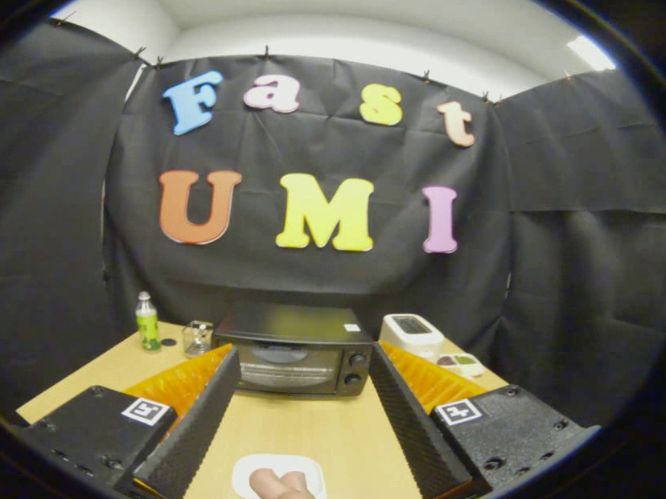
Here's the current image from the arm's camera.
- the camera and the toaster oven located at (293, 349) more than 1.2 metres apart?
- Nope.
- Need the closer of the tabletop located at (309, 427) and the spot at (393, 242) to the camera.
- The tabletop located at (309, 427).
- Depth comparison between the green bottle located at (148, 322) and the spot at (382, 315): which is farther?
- The spot at (382, 315).
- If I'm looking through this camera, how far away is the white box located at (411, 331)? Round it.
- Roughly 62 centimetres.
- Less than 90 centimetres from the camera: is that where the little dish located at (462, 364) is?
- Yep.
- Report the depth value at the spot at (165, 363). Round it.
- Roughly 52 centimetres.
